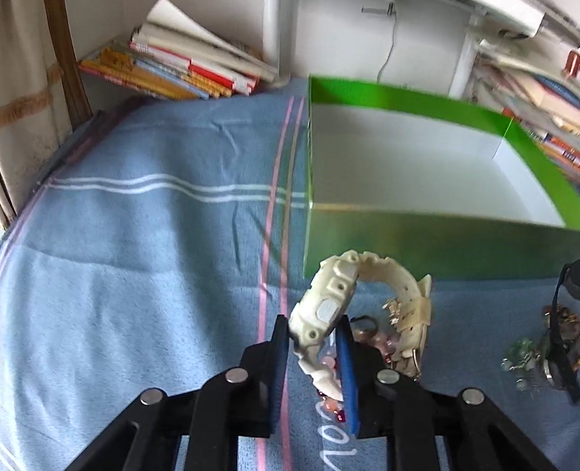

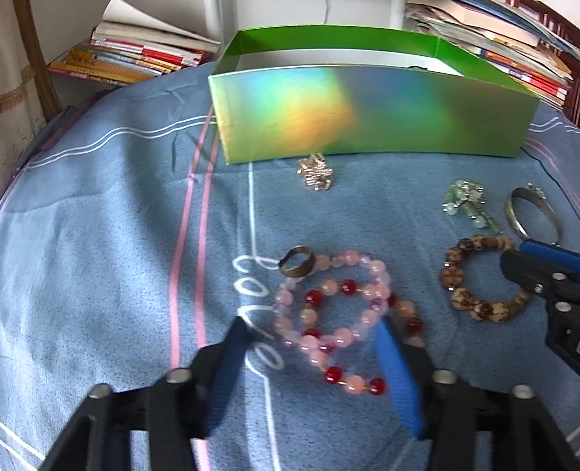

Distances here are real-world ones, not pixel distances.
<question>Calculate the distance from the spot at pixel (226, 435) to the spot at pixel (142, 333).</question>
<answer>0.07 metres</answer>
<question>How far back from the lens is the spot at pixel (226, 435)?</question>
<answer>0.09 metres</answer>
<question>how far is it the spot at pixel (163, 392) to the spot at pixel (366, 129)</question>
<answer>0.20 metres</answer>
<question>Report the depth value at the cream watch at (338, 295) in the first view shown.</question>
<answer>0.10 metres</answer>
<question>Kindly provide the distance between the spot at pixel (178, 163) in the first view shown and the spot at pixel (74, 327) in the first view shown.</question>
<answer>0.19 metres</answer>
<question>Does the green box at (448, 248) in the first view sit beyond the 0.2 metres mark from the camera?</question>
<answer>no</answer>
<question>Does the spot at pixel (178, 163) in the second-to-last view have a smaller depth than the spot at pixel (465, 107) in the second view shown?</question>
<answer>no</answer>
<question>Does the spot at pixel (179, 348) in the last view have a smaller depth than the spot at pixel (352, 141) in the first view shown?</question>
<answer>yes</answer>
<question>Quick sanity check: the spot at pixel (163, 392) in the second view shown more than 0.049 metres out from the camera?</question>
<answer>yes</answer>
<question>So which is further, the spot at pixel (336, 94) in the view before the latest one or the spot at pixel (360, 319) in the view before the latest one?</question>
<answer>the spot at pixel (336, 94) in the view before the latest one</answer>
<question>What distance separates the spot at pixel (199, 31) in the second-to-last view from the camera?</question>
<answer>0.29 metres</answer>
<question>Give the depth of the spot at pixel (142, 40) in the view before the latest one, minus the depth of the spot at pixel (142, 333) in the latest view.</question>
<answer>0.13 metres</answer>
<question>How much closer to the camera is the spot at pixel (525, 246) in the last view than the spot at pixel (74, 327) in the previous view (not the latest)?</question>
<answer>0.03 metres</answer>
